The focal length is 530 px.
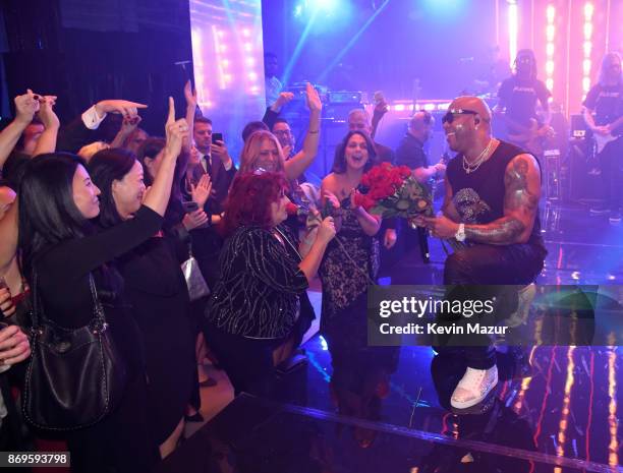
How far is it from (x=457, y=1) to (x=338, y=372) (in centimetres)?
1700

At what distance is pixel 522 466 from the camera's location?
104 inches

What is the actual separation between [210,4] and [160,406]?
5.80 m

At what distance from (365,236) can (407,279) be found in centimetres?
202

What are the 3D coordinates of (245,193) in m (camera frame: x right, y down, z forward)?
(-0.42, -0.27, 3.36)

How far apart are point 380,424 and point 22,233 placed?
2179 mm

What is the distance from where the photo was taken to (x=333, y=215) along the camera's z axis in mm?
4305

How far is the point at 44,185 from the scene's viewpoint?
7.14ft

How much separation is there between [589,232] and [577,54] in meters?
9.78

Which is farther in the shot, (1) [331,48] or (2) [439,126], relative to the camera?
(1) [331,48]

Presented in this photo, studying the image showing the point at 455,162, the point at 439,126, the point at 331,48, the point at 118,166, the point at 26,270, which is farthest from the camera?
the point at 331,48

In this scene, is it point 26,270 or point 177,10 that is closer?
point 26,270

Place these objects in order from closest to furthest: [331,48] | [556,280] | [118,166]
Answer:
[118,166] < [556,280] < [331,48]

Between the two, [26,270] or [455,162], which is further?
[455,162]

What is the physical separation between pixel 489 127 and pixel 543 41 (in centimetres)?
1437

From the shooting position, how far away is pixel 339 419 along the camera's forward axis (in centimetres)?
322

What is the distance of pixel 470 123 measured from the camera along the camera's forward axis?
3.70 meters

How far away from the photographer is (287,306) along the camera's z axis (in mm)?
3459

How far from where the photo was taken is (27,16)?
15.9 feet

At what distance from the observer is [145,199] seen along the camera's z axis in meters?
2.34

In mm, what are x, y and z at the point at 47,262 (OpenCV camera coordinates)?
(-1055, 106, 2113)

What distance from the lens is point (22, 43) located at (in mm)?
4879

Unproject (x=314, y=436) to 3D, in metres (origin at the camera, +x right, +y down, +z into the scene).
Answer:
(0.01, 1.15, 3.03)
